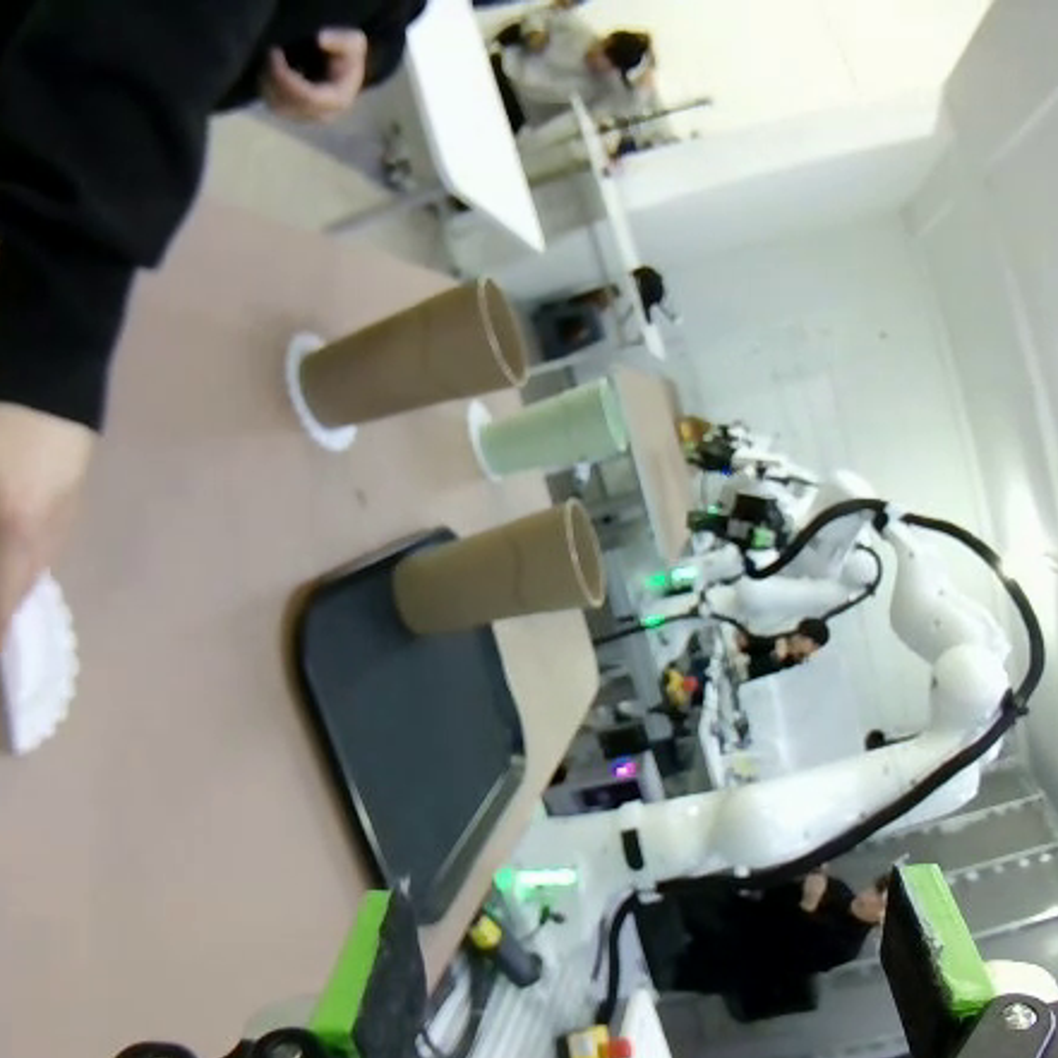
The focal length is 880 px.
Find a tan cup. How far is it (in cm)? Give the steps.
Location: (531, 564)
Edge pixels: (395, 586), (598, 550)
Span in the image = √((598 - 395)² + (586 - 550)²) = 206 px
Physical span ≈ 17.0 cm
Distance = focal length × physical span / span in the image = 880 × 17.0 / 206 = 72.6 cm
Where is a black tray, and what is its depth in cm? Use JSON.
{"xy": [413, 718], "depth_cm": 68.7}
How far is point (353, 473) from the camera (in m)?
0.689
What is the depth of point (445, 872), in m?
0.670
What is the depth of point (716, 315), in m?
5.177
